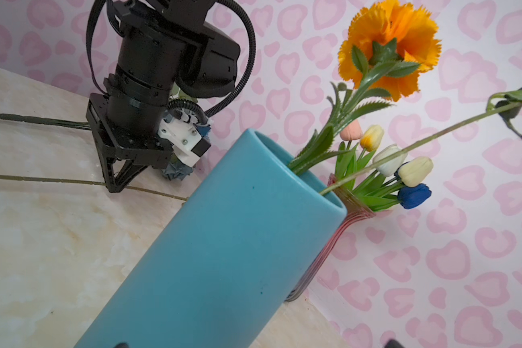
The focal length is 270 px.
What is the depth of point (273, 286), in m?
0.139
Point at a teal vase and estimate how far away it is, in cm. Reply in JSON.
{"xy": [205, 273], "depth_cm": 13.4}
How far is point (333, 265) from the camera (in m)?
0.586
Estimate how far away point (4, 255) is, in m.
0.231
